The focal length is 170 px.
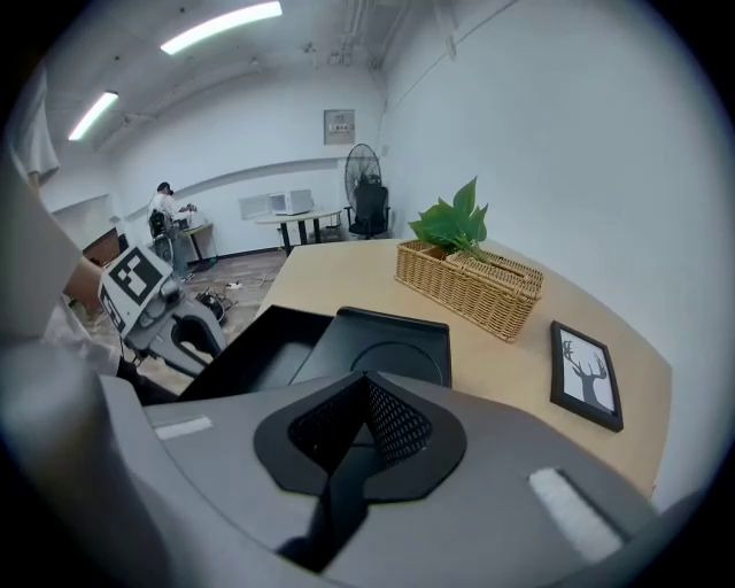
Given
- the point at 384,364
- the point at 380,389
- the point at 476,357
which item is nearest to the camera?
the point at 380,389

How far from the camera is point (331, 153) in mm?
2219

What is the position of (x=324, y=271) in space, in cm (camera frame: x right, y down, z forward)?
(-12.8, -5.0, 49.3)

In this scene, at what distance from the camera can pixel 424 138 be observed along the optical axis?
1.21 metres

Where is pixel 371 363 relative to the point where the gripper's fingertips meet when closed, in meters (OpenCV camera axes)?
(0.010, 0.019, 0.053)

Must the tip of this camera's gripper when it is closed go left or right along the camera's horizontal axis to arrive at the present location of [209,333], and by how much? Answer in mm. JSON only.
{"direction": "left", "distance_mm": 212}

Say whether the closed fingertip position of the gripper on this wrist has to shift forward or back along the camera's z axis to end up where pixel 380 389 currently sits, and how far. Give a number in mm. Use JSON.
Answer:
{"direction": "back", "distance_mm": 25}

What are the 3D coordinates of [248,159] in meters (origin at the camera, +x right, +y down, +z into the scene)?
(-1.840, -1.992, 1.979)

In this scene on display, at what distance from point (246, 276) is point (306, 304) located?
93.48 inches

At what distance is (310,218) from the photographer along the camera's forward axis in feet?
5.05

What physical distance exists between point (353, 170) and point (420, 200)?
83.7cm

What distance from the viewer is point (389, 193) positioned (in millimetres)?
2320

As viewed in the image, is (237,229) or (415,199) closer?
(415,199)

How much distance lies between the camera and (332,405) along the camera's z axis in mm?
69

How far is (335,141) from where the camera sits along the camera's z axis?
7.009 ft

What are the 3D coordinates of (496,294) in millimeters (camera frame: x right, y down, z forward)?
(209, 9, 247)

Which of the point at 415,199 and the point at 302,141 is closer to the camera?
the point at 415,199

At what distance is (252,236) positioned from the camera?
8.532ft

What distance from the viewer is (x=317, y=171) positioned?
7.662 feet

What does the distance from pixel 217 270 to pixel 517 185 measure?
11.910ft

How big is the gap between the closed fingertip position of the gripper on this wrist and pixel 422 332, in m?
0.11

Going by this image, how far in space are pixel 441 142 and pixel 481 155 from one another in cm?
46.9

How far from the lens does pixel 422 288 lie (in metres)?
0.38

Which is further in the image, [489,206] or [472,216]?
[489,206]

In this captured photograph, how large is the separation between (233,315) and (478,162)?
2297 millimetres

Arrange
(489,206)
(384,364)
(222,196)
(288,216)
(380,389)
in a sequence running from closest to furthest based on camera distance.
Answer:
(380,389), (384,364), (489,206), (288,216), (222,196)

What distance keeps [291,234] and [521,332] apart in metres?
2.93
